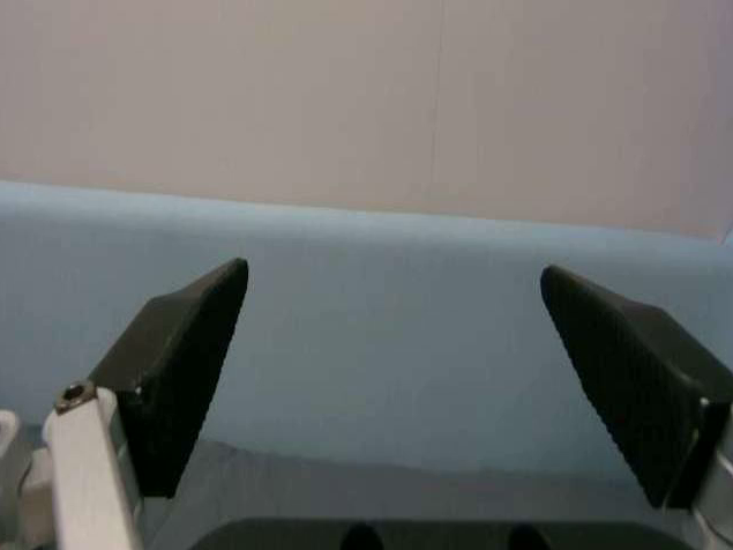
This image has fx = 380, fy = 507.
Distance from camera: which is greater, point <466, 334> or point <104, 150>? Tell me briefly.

Point <104, 150>.

